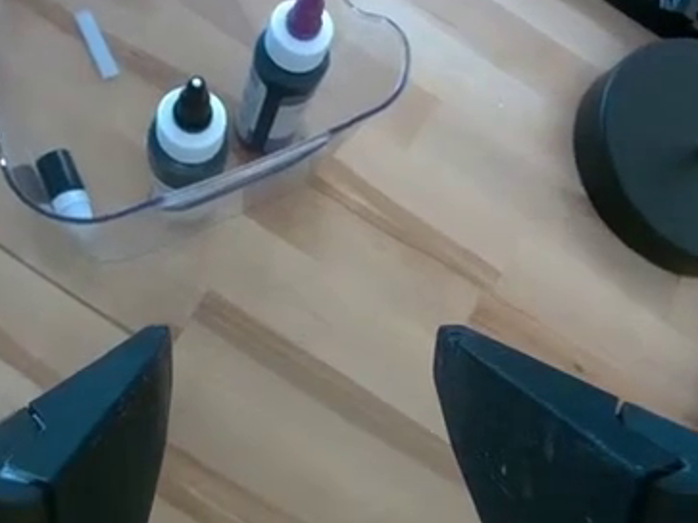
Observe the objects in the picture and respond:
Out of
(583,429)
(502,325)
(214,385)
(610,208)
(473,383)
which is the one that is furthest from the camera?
(610,208)

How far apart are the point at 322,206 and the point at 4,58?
0.193 meters

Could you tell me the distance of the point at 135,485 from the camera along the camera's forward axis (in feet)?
0.266

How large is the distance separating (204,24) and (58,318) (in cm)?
18.9

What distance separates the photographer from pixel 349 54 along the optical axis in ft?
1.251

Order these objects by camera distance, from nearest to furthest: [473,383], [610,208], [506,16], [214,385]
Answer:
[473,383], [214,385], [610,208], [506,16]

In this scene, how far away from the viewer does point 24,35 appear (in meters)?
0.325

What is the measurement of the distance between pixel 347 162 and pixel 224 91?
3.21 inches

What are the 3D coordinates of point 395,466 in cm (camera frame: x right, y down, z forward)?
(2.2, 10.5, 32.8)

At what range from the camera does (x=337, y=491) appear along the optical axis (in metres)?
0.316

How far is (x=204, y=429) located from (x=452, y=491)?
0.433 feet

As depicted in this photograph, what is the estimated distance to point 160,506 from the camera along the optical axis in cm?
28.9

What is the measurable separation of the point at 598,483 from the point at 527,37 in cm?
40.3

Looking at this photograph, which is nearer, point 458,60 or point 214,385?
point 214,385

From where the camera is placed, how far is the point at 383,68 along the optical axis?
386mm

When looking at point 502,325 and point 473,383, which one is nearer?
point 473,383

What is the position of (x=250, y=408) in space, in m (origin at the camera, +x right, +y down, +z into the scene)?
(-0.050, 0.074, 0.313)

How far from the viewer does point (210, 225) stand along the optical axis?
0.330 m

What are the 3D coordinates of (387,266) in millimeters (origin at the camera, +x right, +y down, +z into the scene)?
(20, 3, 355)

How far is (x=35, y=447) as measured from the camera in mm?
61

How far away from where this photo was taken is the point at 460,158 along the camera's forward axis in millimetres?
386

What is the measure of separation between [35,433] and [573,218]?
376 mm
